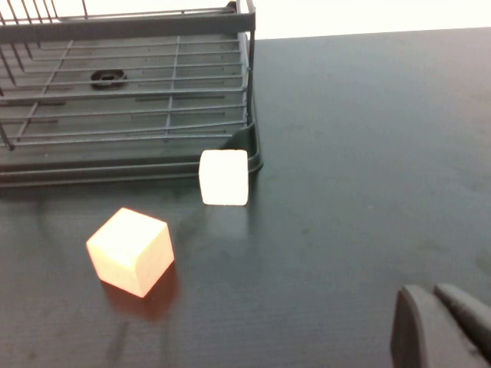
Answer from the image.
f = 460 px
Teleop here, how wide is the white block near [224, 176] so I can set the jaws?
About 3.9cm
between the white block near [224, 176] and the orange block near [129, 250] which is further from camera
The white block
